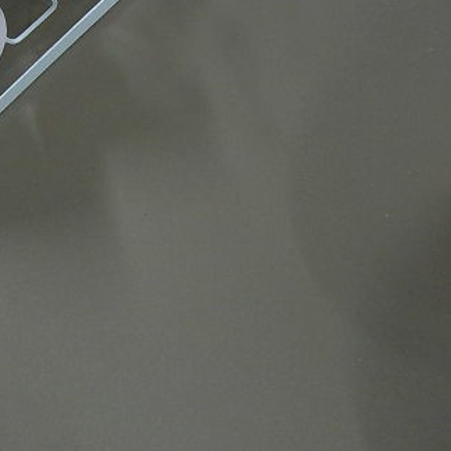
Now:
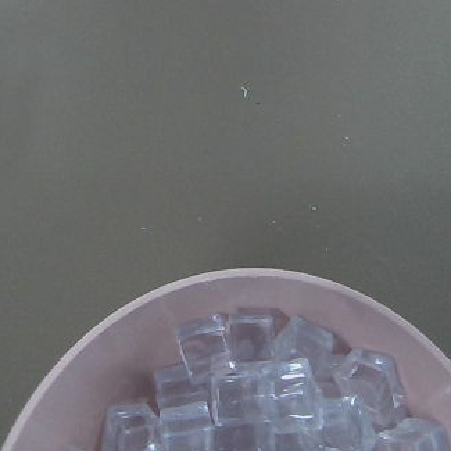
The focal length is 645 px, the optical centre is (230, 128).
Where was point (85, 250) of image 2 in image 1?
[388, 84]
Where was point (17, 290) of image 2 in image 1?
[348, 134]
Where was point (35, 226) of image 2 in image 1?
[338, 81]
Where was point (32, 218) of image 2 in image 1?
[332, 75]
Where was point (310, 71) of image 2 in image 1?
out of view
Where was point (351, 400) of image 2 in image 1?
out of view
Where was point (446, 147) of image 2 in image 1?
out of view
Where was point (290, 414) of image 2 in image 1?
out of view
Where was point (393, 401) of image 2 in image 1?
out of view
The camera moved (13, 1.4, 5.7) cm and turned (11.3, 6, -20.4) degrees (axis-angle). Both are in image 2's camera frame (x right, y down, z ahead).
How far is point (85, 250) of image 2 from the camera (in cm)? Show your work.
In image 1: (388, 84)
Lens distortion: small
Without the rotation = (388, 84) rotated by (-11.3, -6, 20.4) degrees = (304, 255)
Shift in x = 304 - 85 = 219 px
Pixels from centre = 304 - 230 = 74 px
Depth = (focal length · move right - pixels from centre · move ahead) / shift = (645 · 13 - 74 · 5.7) / 219 = (8385 - 421.8) / 219 = 7963.2 / 219 = 36.4 cm
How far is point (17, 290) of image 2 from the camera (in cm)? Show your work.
In image 1: (348, 134)
Lens distortion: small
Without the rotation = (348, 134) rotated by (-11.3, -6, 20.4) degrees = (250, 289)
Shift in x = 250 - 17 = 233 px
Pixels from centre = 250 - 230 = 20 px
Depth = (focal length · move right - pixels from centre · move ahead) / shift = (645 · 13 - 20 · 5.7) / 233 = (8385 - 114) / 233 = 8271 / 233 = 35.5 cm
